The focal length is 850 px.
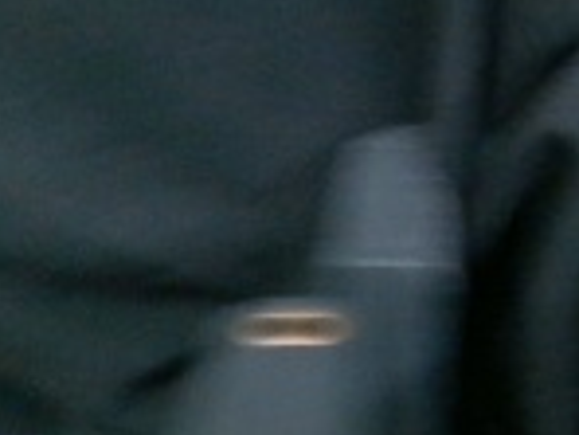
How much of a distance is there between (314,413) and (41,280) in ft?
0.179

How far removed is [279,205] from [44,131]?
0.031 metres

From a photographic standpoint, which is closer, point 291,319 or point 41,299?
point 291,319

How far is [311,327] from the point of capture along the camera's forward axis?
0.073m

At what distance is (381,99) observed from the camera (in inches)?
4.63

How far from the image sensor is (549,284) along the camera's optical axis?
81mm

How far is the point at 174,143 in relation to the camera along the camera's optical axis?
115mm

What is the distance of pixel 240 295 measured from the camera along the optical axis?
0.111m

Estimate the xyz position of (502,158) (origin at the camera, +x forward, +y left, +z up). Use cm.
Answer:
(9.7, -2.5, 0.7)

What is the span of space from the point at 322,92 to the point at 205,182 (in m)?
0.021

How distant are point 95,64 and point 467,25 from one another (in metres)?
0.050

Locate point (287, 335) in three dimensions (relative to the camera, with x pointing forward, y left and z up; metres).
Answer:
(0.072, 0.000, -0.010)

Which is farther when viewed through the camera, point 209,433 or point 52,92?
point 52,92

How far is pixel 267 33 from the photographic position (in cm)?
12.2

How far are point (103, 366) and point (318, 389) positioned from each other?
0.048 m

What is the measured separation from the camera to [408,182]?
0.093 m

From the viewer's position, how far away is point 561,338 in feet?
0.260

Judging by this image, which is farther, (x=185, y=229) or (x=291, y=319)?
(x=185, y=229)

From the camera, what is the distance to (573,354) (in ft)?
0.258

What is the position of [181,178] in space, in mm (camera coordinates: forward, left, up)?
(113, 13, 5)

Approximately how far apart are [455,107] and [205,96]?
0.113 feet
